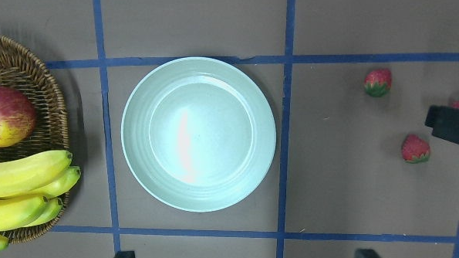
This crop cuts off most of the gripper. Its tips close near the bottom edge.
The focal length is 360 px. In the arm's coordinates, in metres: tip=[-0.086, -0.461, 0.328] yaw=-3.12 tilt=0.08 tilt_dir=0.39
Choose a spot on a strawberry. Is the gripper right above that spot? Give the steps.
Strawberry: pixel (379, 79)
Going straight down, the gripper lands at: (250, 142)
Gap right in the picture ≈ 0.152 m
Gap up in the picture ≈ 0.076 m
Picture right, in the arm's axes = (cos(yaw), sin(yaw)) = (cos(-3.12), sin(-3.12)) = (-1.000, -0.022)
Picture up, in the arm's axes = (-sin(yaw), cos(yaw)) = (0.022, -1.000)
Move = gap right * picture right + gap up * picture up = 0.152 * (-1.000, -0.022) + 0.076 * (0.022, -1.000) = (-0.150, -0.079) m
Goal = tip + move = (-0.086, -0.461) + (-0.150, -0.079) = (-0.236, -0.540) m
Distance to move = sqrt((-0.150)^2 + (-0.079)^2) = 0.170 m
Lined up (within 0.02 m)? 0.170 >= 0.02, so no
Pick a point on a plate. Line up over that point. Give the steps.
Plate: pixel (199, 127)
Going straight down, the gripper lands at: (250, 142)
Gap right in the picture ≈ -0.067 m
Gap up in the picture ≈ 0.018 m
Picture right, in the arm's axes = (cos(yaw), sin(yaw)) = (cos(-3.12), sin(-3.12)) = (-1.000, -0.022)
Picture up, in the arm's axes = (-sin(yaw), cos(yaw)) = (0.022, -1.000)
Move = gap right * picture right + gap up * picture up = -0.067 * (-1.000, -0.022) + 0.018 * (0.022, -1.000) = (0.067, -0.017) m
Goal = tip + move = (-0.086, -0.461) + (0.067, -0.017) = (-0.019, -0.478) m
Distance to move = sqrt(0.067^2 + (-0.017)^2) = 0.069 m
Lined up before the move (within 0.02 m)? 0.069 >= 0.02, so no
